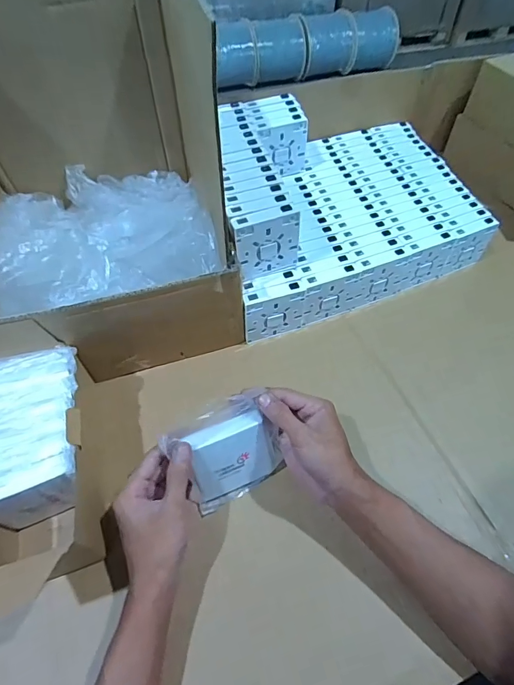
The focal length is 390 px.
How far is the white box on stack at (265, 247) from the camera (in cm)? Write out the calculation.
Opposite edges: (235, 251), (299, 233)
Real span ≈ 8.6 cm
Apparent span = √((299 - 235)² + (251 - 233)²) = 66 px
Distance from the camera = focal length × real span / apparent span = 390 × 8.6 / 66 = 50.8 cm
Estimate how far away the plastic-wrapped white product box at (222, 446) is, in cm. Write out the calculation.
Opposite edges: (161, 450), (259, 393)
Real span ≈ 12.3 cm
Apparent span = √((259 - 161)² + (450 - 393)²) = 113 px
Distance from the camera = focal length × real span / apparent span = 390 × 12.3 / 113 = 42.5 cm
